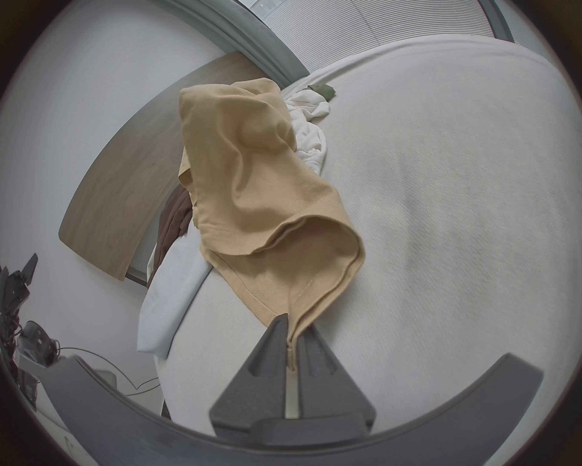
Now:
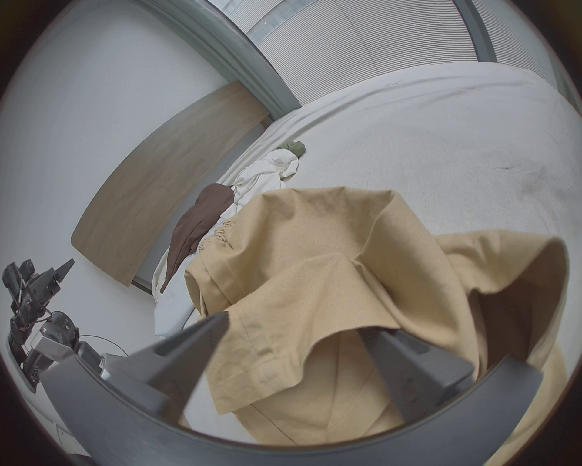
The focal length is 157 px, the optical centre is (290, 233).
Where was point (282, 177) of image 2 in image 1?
[309, 117]
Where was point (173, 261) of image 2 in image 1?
[159, 246]
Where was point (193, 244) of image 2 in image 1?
[182, 223]
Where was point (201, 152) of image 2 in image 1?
hidden
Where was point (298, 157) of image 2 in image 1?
[327, 99]
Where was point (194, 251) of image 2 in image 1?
[184, 232]
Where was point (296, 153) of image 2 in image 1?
[324, 95]
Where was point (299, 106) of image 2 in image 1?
[307, 73]
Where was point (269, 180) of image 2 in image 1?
[293, 118]
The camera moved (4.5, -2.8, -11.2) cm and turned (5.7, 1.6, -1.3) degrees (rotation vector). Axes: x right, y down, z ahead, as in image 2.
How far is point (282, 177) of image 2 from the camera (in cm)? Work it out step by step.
Match in image 1: (309, 117)
Lens distortion: too large to triangulate
Depth by eye ≈ 33.9 cm
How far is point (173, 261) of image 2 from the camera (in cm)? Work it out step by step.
Match in image 1: (159, 246)
Lens distortion: too large to triangulate
Depth by eye ≈ 35.8 cm
